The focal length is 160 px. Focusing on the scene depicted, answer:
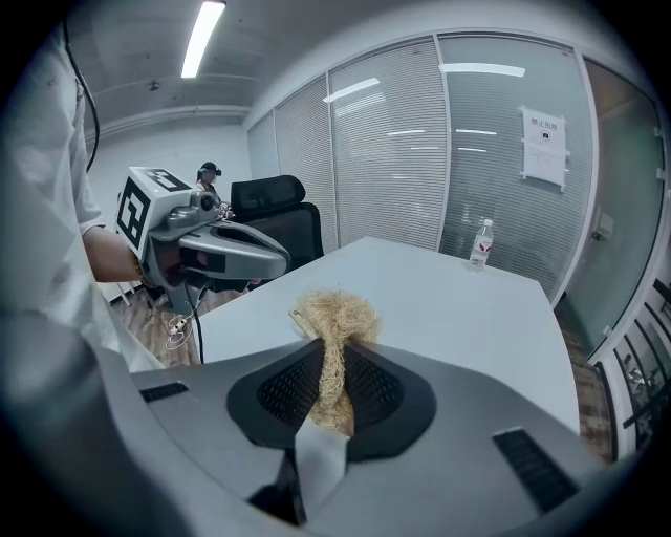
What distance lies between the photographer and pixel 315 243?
80.6 cm

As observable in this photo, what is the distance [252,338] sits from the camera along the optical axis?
0.337 metres

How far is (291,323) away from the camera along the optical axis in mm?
381

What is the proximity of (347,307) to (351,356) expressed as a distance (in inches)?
1.31

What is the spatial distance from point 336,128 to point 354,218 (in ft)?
2.930

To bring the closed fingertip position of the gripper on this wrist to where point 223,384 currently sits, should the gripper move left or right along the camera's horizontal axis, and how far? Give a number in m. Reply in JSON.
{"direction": "left", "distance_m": 0.037}

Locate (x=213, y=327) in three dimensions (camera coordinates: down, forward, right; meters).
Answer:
(0.167, 0.353, -0.338)

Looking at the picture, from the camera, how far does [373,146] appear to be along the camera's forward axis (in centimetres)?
109.3

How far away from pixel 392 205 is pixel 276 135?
1856 millimetres

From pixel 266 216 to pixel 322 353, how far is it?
64.6 cm

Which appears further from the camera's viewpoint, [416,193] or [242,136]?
[242,136]

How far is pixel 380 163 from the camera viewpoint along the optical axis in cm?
112.5

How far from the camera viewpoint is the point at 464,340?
0.285 meters

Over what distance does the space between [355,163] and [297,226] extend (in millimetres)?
963

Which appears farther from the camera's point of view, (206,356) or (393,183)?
(393,183)

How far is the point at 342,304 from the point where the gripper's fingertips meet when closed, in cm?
2.8

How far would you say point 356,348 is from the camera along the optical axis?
0.300ft

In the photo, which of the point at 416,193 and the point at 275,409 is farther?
the point at 416,193

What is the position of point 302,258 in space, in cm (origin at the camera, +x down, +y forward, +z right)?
(-3.9, 77.2, -17.2)

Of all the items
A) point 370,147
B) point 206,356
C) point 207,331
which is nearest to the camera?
point 206,356

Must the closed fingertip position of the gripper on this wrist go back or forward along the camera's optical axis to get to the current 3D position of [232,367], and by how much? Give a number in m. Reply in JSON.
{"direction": "back", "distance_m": 0.048}

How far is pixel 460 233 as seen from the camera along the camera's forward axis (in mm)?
957

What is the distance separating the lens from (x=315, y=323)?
0.110m

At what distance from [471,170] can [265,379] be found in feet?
4.303

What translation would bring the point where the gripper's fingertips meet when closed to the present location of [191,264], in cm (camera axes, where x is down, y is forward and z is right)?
(-5.4, 0.5, -12.2)

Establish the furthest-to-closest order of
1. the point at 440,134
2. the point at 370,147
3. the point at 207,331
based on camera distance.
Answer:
the point at 370,147, the point at 440,134, the point at 207,331

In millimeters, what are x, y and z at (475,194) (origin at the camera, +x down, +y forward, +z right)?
(-471, 794, 903)
